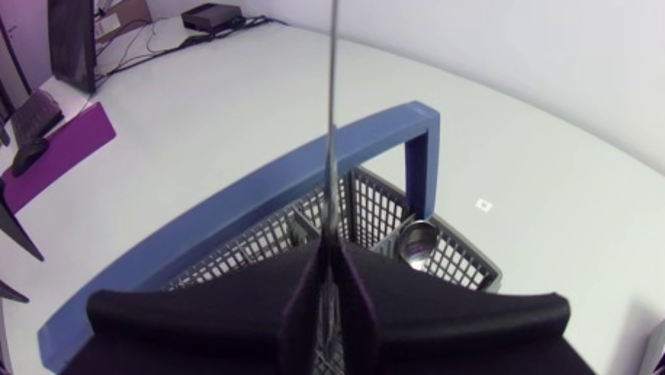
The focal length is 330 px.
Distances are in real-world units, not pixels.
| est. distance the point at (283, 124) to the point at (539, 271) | 41.3 centimeters |
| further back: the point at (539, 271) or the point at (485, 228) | the point at (485, 228) |
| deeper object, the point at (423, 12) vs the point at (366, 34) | the point at (366, 34) |
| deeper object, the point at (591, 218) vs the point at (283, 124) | the point at (283, 124) |
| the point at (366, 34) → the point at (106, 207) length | 62.9 centimeters |
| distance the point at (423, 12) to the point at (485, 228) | 43.5 centimeters |
